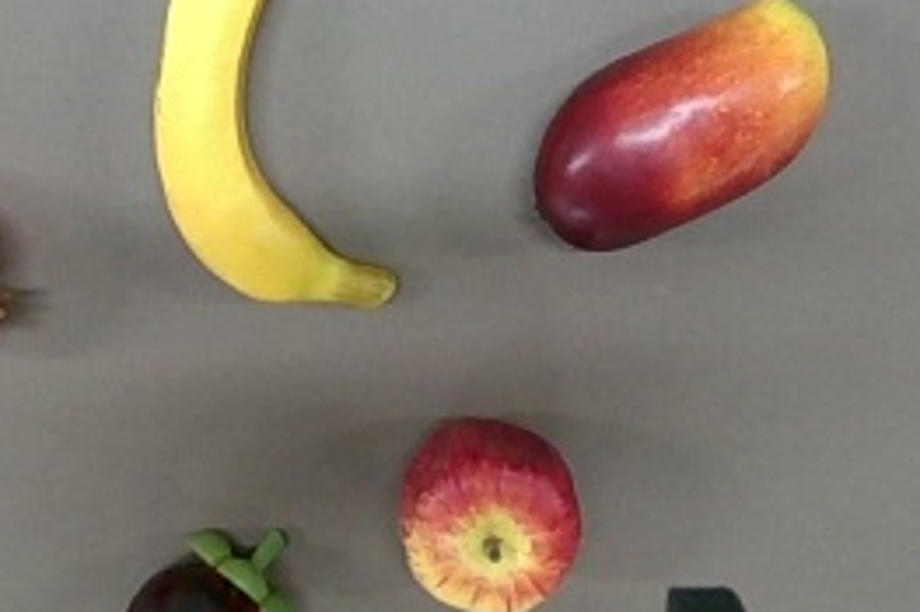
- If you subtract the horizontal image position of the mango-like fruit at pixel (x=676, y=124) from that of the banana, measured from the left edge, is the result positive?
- No
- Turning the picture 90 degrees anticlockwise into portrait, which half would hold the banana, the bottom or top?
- Bottom
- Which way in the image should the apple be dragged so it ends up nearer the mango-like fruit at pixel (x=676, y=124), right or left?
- Right
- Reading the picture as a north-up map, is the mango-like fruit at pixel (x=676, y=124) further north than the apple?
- Yes
